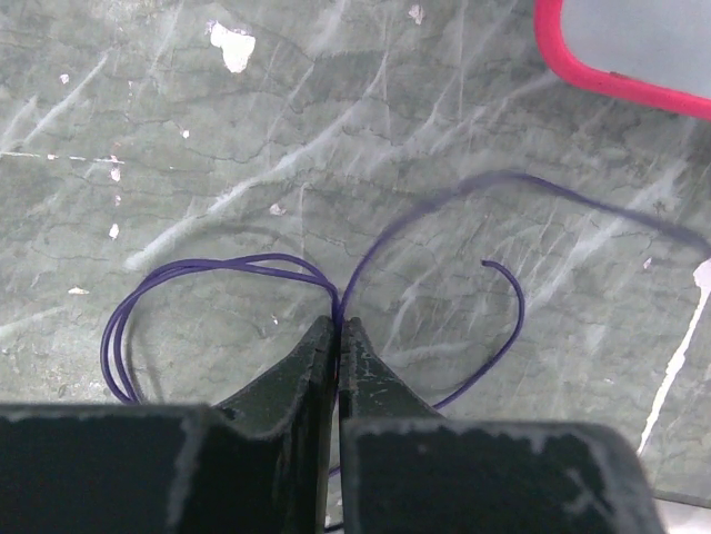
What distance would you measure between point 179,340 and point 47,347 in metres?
0.038

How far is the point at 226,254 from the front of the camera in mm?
144

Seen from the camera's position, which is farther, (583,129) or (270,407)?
(583,129)

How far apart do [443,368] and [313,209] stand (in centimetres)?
6.9

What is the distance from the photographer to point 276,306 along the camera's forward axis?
0.490ft

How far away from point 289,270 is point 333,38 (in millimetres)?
69

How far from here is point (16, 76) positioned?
0.415ft

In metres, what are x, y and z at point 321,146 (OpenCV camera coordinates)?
(-0.010, -0.036, 0.142)

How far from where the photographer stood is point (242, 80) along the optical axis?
13.5 cm

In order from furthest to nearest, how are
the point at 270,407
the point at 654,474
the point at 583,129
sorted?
the point at 654,474 > the point at 583,129 > the point at 270,407

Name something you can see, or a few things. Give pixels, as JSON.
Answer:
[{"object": "thin dark purple cable", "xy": [200, 266]}]

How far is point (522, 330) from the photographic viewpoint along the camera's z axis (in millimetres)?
164

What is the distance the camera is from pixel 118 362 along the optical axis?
14.5 cm

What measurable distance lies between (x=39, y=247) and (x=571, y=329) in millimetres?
171

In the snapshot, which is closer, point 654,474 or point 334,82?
point 334,82

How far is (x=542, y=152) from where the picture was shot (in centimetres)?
15.3

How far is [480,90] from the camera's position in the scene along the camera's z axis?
0.146 metres

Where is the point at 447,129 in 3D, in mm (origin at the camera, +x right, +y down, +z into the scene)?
(28, -42, 147)
